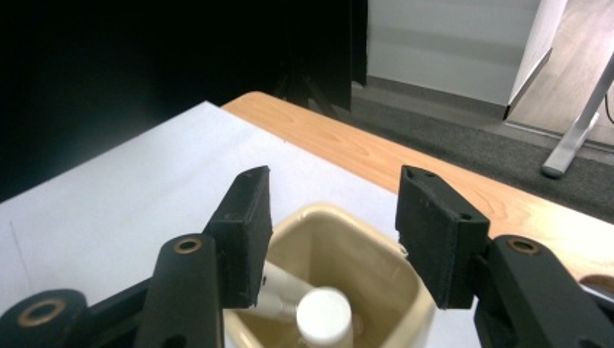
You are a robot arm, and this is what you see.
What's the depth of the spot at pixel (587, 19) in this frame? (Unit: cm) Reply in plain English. It's roughly 219.9cm from the lens.
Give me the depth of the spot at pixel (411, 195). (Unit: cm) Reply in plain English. The spot at pixel (411, 195) sits about 9.2cm away.
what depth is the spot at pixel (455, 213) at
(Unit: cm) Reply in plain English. About 7.4cm.
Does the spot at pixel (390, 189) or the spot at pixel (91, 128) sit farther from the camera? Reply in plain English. The spot at pixel (91, 128), by depth.
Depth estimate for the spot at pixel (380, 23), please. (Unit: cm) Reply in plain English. Depth: 160.2cm.
